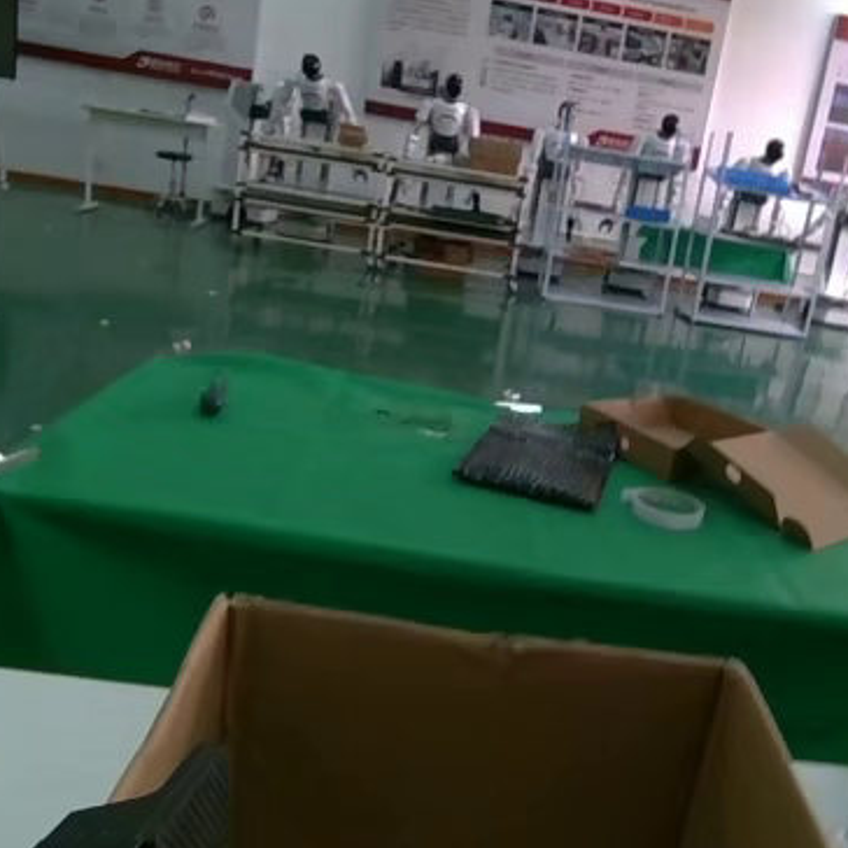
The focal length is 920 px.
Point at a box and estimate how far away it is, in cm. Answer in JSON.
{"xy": [436, 781], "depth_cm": 43.2}
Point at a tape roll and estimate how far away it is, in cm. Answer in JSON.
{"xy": [662, 509], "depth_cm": 109.0}
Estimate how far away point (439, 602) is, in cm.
89.5
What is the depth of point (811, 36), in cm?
761.6
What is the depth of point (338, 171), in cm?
705.1
